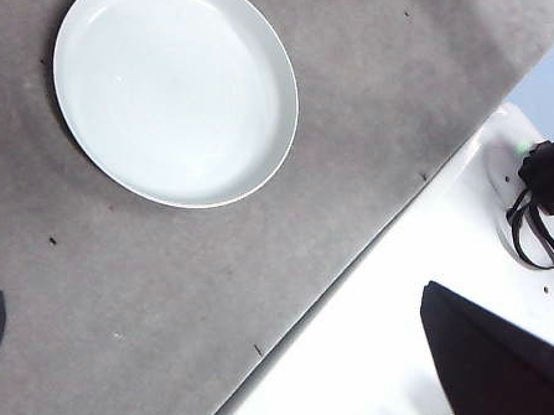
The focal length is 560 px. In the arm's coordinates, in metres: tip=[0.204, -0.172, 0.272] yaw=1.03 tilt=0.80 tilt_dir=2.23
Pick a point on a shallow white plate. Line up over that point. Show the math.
Shallow white plate: at (176, 86)
Where the gripper would land: (72, 357)
Gap right in the image ≈ 0.057 m
Gap up in the image ≈ 0.193 m
Image right, in the arm's axes = (cos(yaw), sin(yaw)) = (cos(1.03), sin(1.03)) = (0.515, 0.857)
Image up, in the arm's axes = (-sin(yaw), cos(yaw)) = (-0.857, 0.515)
Move = gap right × image right + gap up × image up = 0.057 × (0.515, 0.857) + 0.193 × (-0.857, 0.515) = (-0.136, 0.148) m
Goal = tip + move = (0.204, -0.172) + (-0.136, 0.148) = (0.068, -0.024) m
Distance to move = √((-0.136)² + 0.148²) = 0.201 m
Lined up before the move (within 0.02 m)? 0.201 ≥ 0.02, so no
